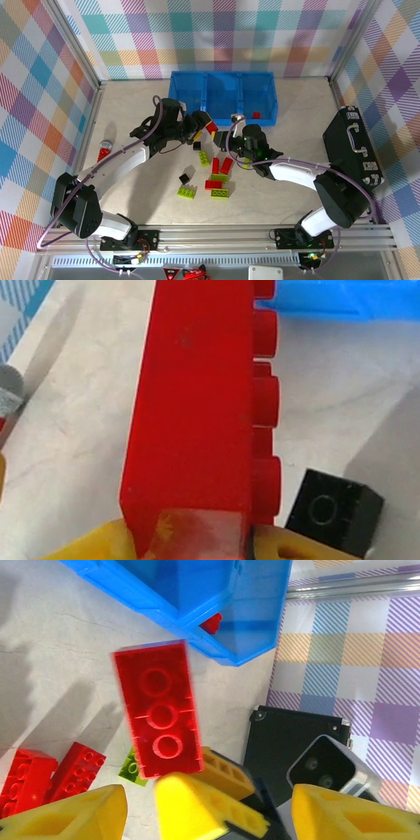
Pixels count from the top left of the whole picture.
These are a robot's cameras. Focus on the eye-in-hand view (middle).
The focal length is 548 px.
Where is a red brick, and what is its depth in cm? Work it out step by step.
Pixel: (202, 385)
Edge pixels: (135, 402), (278, 402)
Span in pixels = 278 - 135 = 143 px
Actual span ≈ 2.6 cm
Distance from the camera = focal length · actual span / span in pixels = 548 · 2.6 / 143 = 10.0 cm
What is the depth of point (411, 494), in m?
0.24
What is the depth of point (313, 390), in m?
0.30
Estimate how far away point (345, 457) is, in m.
0.27
